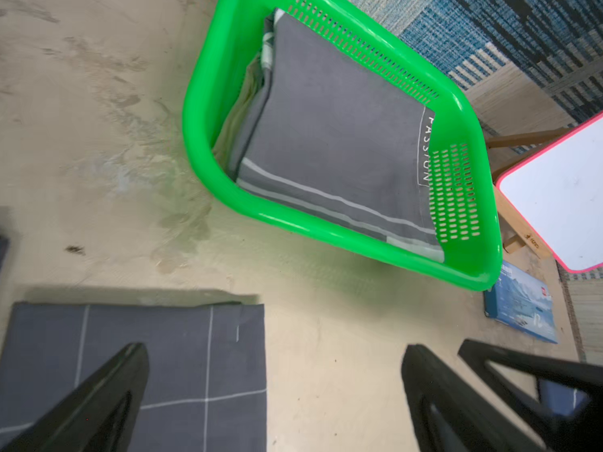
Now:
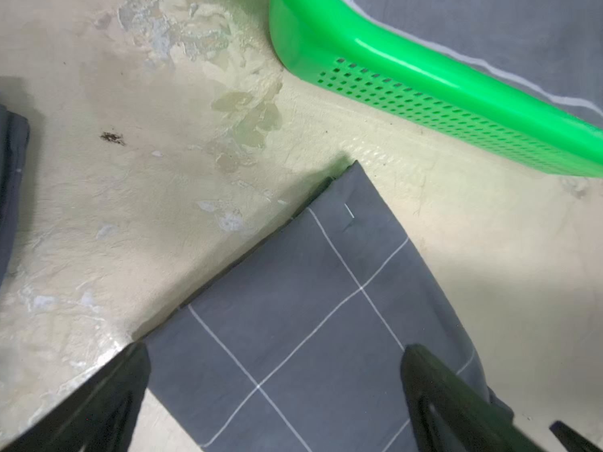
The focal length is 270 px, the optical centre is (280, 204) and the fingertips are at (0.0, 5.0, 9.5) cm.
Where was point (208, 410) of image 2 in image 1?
out of view
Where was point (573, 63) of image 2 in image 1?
[397, 197]
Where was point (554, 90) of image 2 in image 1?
[388, 213]
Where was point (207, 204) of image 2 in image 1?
[147, 299]
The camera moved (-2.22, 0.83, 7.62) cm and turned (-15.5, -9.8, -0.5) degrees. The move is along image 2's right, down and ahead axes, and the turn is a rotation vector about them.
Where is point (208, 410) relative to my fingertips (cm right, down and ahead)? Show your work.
In image 1: out of view, so can't triangulate
Depth by eye ≈ 15.7 cm
Right of the camera ≈ -4.1 cm
Down from the camera ≈ 11.2 cm
Offset = (right, down, depth) − fingertips = (-4.1, 11.2, 15.7) − (0.0, 5.0, 9.5) = (-4.1, 6.2, 6.2) cm
Is that point where the fingertips would close? no
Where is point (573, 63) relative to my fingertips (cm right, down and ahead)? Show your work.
In image 1: (397, 197)
Lens distortion: small
Corrected for the turn = (397, 197) rotated by (15.5, 9.8, 0.5) degrees = (465, 118)
Parallax in x = 465 − 573 = -108 px
Pixels from centre = 465 − 280 = 185 px
Depth = (focal length × move right − pixels from centre × move ahead) / parallax = (270 × (-2.22) − 185 × 7.62) / (-108) = (-599.4 − 1409.7) / (-108) = -2009.1 / (-108) = 18.6 cm
Right of the camera ≈ 20.4 cm
Down from the camera ≈ -9.1 cm
Offset = (right, down, depth) − fingertips = (20.4, -9.1, 18.6) − (0.0, 5.0, 9.5) = (20.4, -14.1, 9.1) cm
Is that point where the fingertips would close? no
